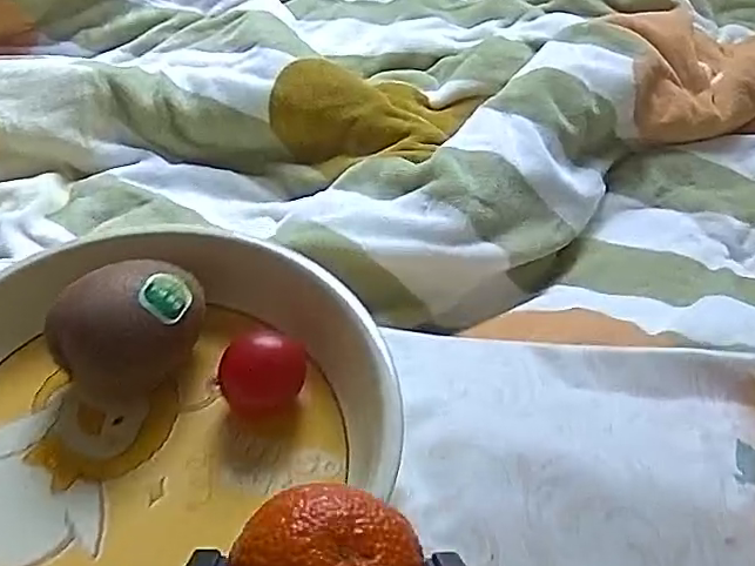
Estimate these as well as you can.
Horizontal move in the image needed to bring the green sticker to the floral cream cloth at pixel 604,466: right.
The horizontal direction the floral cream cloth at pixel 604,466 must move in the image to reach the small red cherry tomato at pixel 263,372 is left.
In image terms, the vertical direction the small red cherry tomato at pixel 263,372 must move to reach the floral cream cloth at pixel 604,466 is down.
